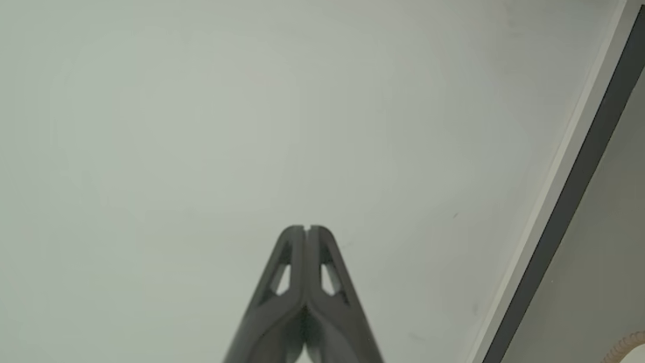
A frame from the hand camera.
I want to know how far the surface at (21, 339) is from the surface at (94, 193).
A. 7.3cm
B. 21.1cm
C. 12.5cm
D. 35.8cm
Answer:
D
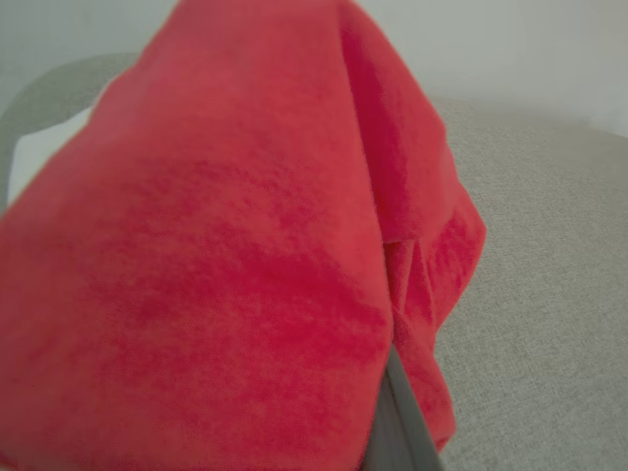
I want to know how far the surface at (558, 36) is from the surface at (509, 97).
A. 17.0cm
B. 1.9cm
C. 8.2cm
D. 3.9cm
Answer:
C
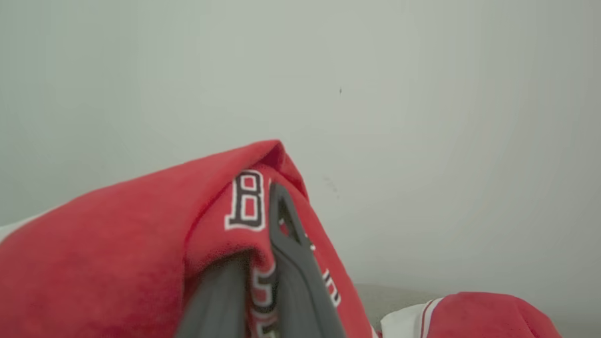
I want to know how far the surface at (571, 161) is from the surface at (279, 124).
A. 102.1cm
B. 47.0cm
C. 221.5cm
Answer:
B
